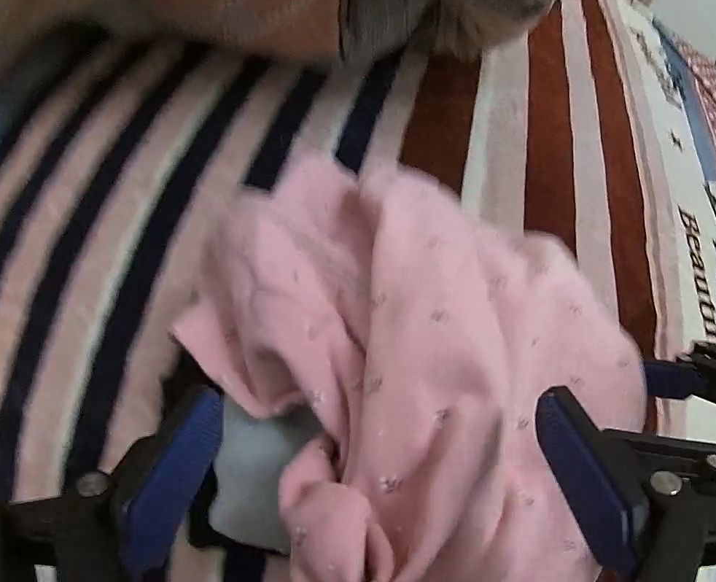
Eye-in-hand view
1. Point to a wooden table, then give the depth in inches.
Not visible.
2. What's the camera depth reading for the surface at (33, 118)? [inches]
14.2
